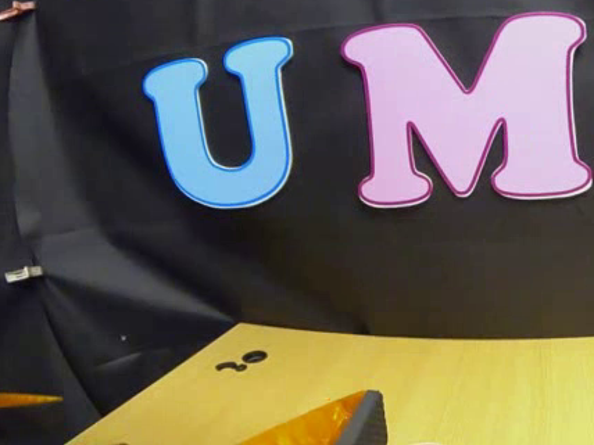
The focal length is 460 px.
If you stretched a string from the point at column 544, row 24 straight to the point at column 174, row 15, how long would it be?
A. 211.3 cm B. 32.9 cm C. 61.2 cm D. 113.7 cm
C.
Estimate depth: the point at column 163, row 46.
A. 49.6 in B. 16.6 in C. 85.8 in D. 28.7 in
D.
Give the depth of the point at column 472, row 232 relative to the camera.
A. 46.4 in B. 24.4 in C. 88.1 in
B.
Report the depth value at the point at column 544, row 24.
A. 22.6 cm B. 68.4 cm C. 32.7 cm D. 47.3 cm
D.
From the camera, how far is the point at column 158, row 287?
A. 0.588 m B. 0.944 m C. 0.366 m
B.
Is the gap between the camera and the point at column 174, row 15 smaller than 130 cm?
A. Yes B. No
A.
